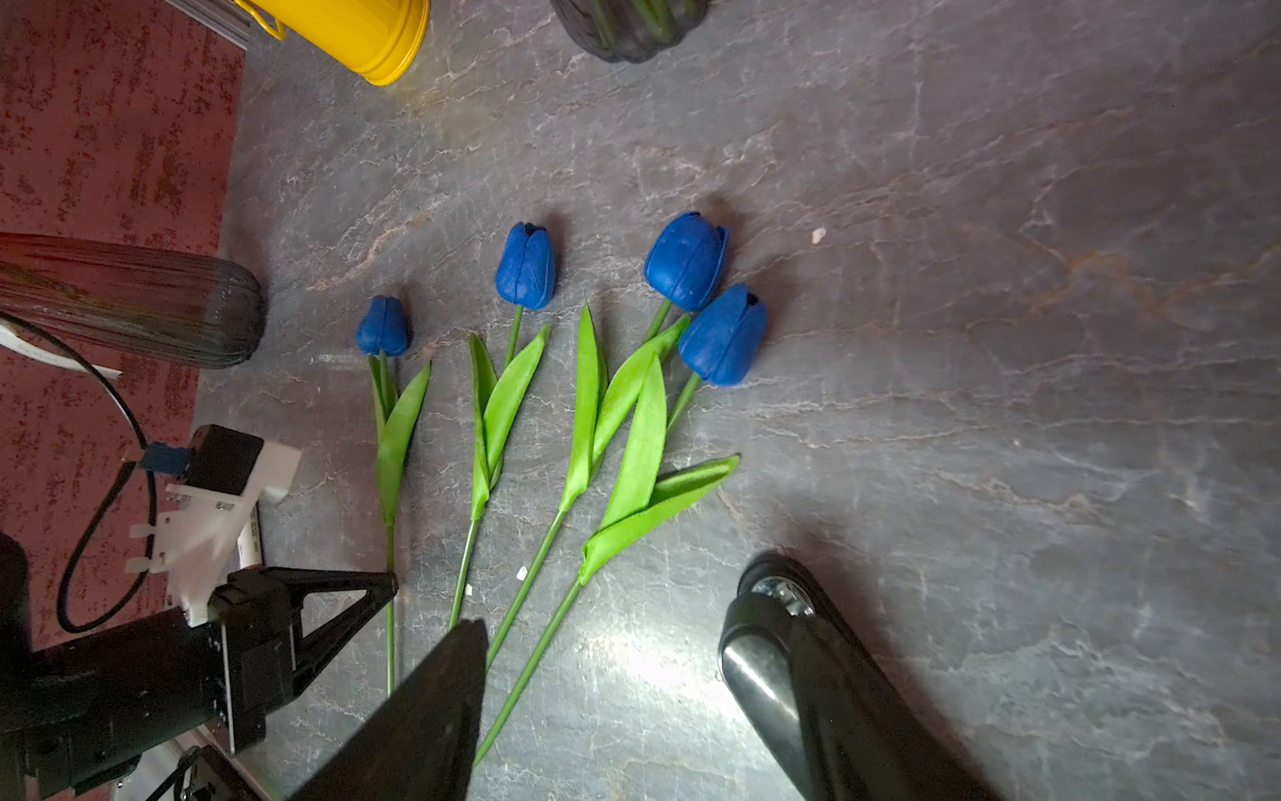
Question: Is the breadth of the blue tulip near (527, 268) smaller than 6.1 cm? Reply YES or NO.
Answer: YES

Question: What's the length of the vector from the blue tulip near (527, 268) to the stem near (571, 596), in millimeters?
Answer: 173 mm

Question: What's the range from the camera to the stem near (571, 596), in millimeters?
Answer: 250 mm

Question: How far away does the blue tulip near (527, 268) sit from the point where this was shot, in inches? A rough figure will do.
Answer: 10 in

